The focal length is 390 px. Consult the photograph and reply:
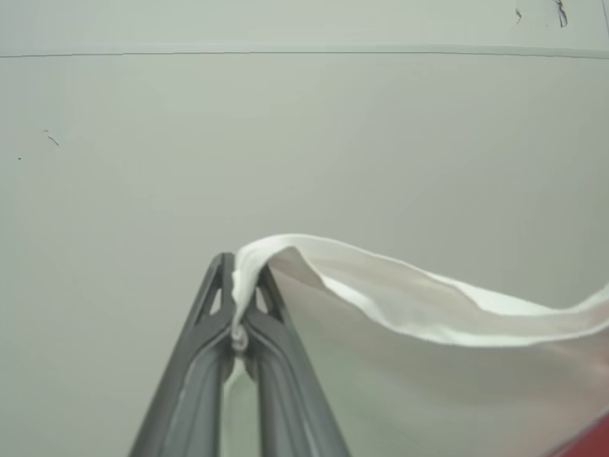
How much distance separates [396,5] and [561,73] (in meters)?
0.298

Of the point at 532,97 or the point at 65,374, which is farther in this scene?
the point at 532,97

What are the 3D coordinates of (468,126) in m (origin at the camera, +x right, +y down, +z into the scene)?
(0.251, -0.159, 0.667)

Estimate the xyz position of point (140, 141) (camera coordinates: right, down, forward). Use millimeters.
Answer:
(-236, -128, 533)

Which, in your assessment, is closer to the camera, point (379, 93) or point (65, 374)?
point (65, 374)

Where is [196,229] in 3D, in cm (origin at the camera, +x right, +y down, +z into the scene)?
(-15.6, 0.1, 54.7)

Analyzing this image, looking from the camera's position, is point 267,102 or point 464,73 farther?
point 464,73

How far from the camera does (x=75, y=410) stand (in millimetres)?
484

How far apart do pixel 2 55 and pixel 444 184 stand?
0.691 metres

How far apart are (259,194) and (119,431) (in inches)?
15.58

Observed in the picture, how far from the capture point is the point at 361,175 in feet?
2.020

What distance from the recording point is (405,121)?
64.0cm

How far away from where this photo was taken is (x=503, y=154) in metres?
0.679

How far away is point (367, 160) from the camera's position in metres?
0.620

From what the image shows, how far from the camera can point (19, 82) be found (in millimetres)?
492

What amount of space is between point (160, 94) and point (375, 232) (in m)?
0.381

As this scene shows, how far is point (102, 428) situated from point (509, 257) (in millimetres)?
665

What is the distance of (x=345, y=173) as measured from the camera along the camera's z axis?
0.609m

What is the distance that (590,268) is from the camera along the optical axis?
2.325 ft

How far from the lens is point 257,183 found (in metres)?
0.574

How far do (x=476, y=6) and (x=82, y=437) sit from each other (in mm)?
898
